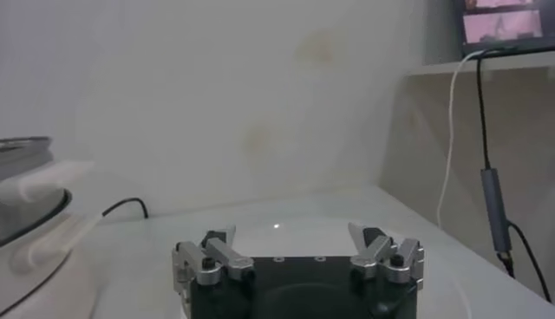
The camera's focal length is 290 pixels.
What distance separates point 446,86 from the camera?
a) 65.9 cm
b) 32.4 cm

a

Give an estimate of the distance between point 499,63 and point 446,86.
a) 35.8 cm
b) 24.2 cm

b

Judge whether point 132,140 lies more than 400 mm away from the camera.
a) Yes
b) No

a

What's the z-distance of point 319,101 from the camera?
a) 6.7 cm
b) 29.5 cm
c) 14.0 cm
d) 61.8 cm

d

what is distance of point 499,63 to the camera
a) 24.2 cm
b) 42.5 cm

b

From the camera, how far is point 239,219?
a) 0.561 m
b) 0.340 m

a

